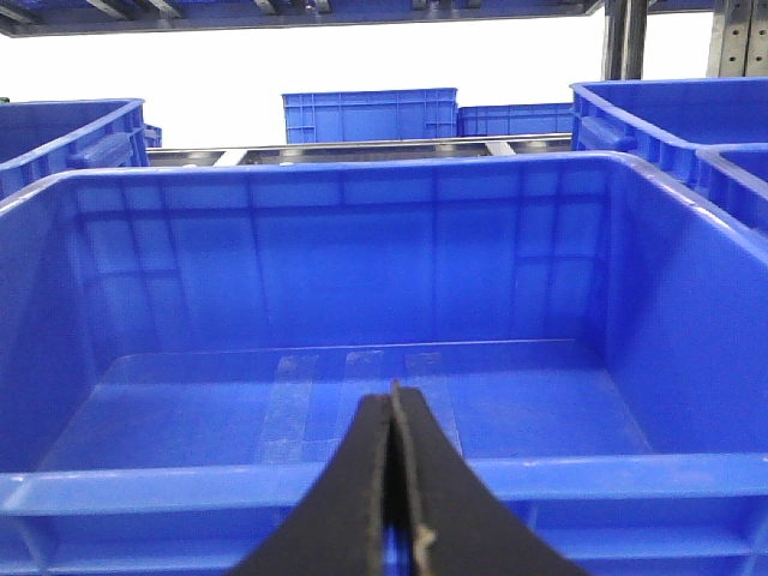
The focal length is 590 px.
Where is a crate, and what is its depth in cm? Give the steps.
Location: (390, 114)
Edge pixels: (286, 119), (457, 112)
Size in the image = sqrt((457 - 286)**2 + (119 - 112)**2) = 171 px
True size ~ 33.8 cm
Distance from the camera = focal length * true size / size in the image = 590 * 33.8 / 171 = 116.6 cm
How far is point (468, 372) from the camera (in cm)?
44.6
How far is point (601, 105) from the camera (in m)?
0.60
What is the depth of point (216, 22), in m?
1.44
